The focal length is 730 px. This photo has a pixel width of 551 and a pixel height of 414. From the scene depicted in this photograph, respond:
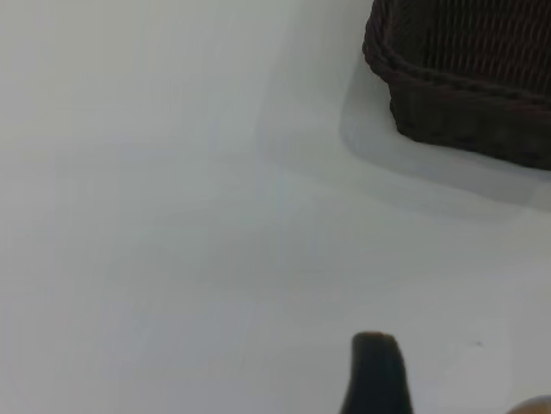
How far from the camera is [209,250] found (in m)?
0.51

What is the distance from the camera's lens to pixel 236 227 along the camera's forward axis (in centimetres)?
52.2

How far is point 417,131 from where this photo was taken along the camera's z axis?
0.52 meters

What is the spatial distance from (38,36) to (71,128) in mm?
96

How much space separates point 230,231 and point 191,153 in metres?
0.07

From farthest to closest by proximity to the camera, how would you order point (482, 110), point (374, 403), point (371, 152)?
1. point (371, 152)
2. point (482, 110)
3. point (374, 403)

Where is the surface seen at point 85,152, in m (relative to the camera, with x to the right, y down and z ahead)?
(-0.142, -0.041, 0.554)

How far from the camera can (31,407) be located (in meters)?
0.47

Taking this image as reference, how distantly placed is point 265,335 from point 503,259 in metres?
0.17

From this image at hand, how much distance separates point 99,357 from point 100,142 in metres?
0.17

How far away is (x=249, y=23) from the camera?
0.60 meters

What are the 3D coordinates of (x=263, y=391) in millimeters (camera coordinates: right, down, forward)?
(-8, 118, 468)

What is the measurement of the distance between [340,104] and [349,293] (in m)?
0.15

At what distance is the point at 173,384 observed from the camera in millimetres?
472

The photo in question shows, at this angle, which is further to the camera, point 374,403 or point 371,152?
point 371,152

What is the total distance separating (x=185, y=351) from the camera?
1.581 ft

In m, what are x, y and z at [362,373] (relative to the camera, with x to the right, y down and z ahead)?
(0.013, 0.025, 0.109)

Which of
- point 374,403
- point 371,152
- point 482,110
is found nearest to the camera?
point 374,403

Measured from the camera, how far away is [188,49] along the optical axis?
59.5 cm

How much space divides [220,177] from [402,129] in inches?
5.45

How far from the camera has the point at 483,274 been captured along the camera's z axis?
0.50 meters

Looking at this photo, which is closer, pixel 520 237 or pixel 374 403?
pixel 374 403
